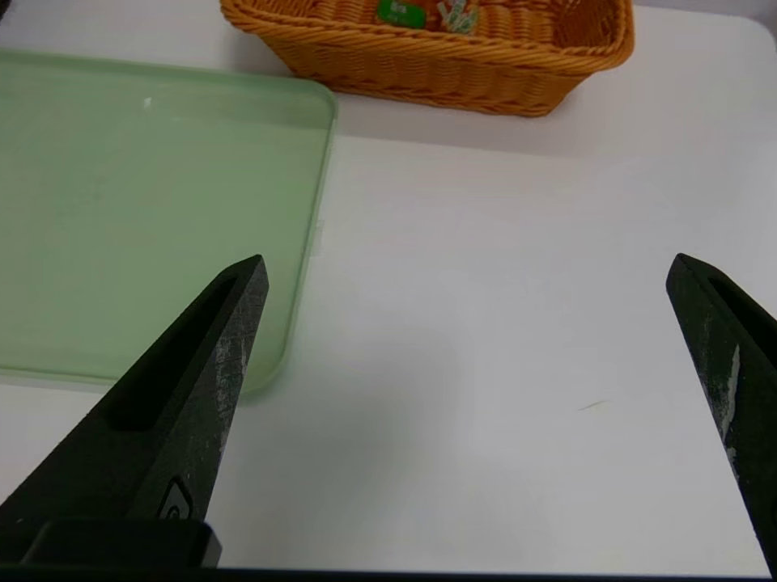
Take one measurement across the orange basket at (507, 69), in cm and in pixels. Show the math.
Real size ~ 25.3 cm
Edges: (281, 58), (626, 58)
Apparent size = 626 - 281 = 345 px
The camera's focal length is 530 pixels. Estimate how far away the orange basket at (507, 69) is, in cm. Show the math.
Depth = focal length * real size / apparent size = 530 * 25.3 / 345 = 38.9 cm
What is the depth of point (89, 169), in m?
0.396
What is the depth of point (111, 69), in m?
0.435
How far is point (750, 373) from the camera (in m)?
0.087
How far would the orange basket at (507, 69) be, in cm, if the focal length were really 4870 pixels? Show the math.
Depth = focal length * real size / apparent size = 4870 * 25.3 / 345 = 357.1 cm
